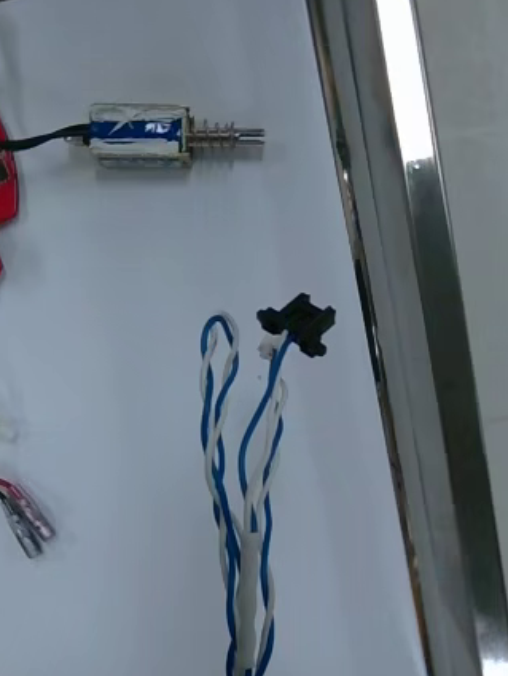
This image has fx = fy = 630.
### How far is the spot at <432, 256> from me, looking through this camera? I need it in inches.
6.9

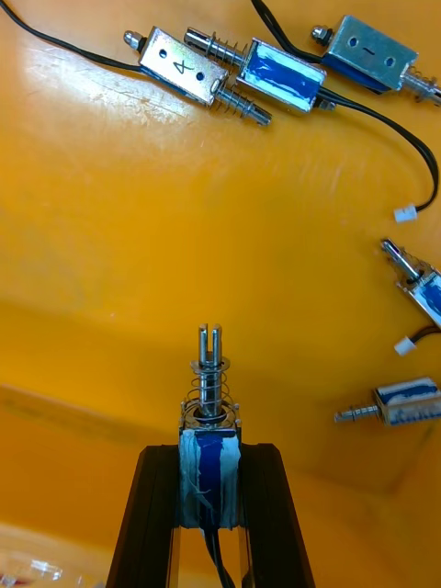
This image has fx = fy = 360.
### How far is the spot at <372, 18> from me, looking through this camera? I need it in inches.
5.3

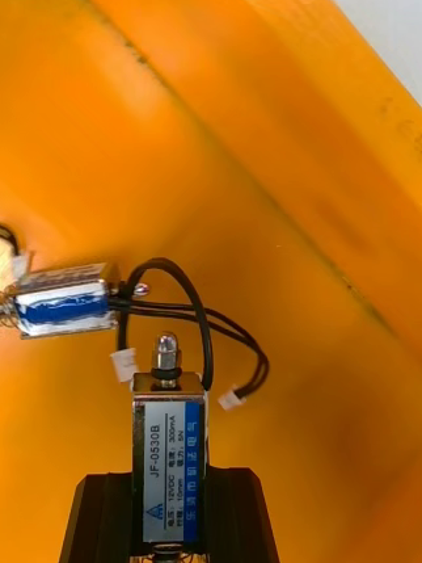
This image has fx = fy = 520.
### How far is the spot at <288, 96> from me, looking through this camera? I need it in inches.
4.7

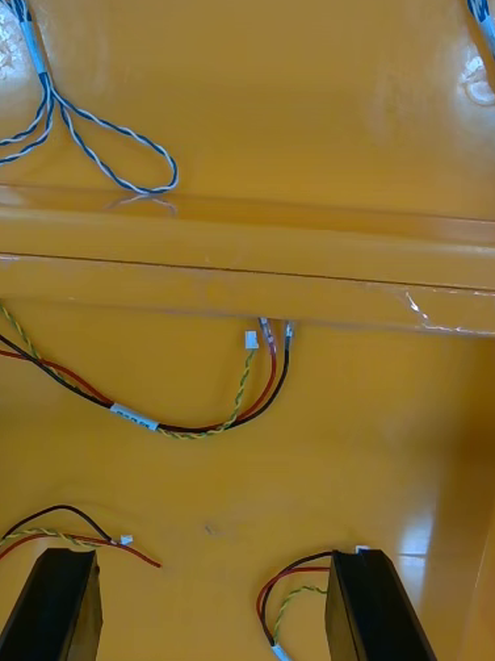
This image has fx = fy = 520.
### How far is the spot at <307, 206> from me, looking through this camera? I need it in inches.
8.9

